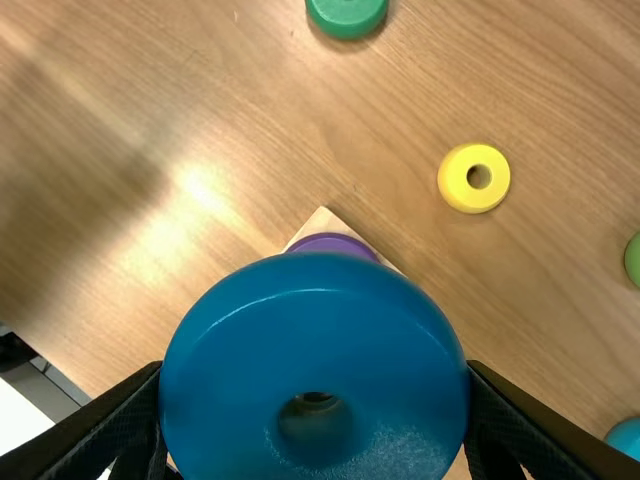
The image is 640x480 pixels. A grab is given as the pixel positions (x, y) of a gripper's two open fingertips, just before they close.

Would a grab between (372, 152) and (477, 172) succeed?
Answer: No

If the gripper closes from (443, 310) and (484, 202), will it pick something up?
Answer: No

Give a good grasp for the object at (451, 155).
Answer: [[455, 131], [479, 226]]

